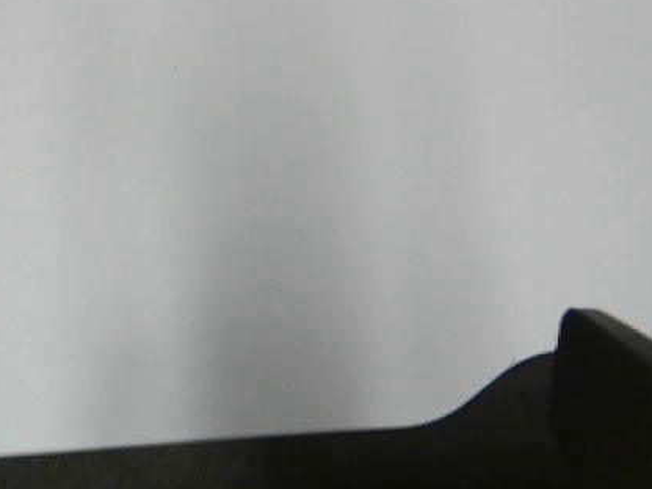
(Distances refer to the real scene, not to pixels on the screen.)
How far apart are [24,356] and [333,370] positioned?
10.9 cm

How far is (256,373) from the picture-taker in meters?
0.279

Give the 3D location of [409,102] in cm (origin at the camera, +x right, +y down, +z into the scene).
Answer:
(3.2, -5.4, 29.3)

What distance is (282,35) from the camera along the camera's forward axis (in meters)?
0.288

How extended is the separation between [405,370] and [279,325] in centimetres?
4.7

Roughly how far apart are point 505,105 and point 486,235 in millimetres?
50

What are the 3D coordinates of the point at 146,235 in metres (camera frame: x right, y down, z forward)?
(-0.065, -0.003, 0.277)

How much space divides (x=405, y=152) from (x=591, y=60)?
8.0cm

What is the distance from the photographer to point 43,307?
27.1 centimetres

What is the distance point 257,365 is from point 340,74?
112 millimetres

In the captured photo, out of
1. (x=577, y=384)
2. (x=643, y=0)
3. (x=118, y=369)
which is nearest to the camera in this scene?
(x=577, y=384)

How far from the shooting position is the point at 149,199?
10.95 inches

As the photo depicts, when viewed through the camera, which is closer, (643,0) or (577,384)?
(577,384)

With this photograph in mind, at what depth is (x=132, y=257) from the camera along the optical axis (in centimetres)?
27.6

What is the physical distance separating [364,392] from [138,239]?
0.320 ft

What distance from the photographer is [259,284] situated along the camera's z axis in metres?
0.281

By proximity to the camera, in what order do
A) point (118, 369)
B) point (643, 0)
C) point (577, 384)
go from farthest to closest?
point (643, 0), point (118, 369), point (577, 384)

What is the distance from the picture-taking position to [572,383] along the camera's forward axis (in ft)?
0.401

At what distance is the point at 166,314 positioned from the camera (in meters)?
0.276

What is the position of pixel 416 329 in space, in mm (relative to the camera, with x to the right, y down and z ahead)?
(32, 30, 287)

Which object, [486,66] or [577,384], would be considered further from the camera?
[486,66]

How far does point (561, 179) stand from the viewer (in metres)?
0.298

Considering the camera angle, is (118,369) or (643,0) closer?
(118,369)
